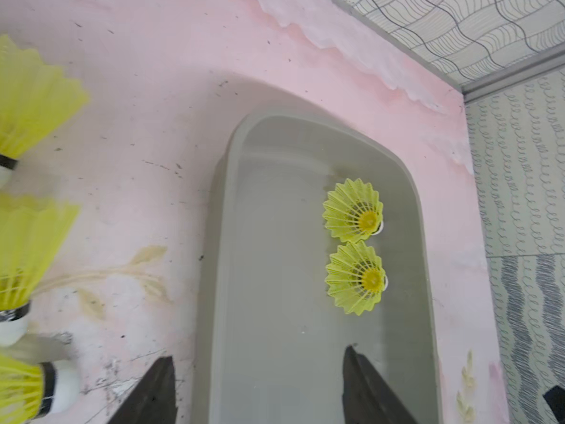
<question>Where does the shuttlecock at (x=5, y=234) sit laterally compared with the fingertips?</question>
<answer>left by 5.2 inches</answer>
<question>Where along the depth axis is the shuttlecock at (x=5, y=234), counting from the camera?</question>
<answer>~6.5 inches</answer>
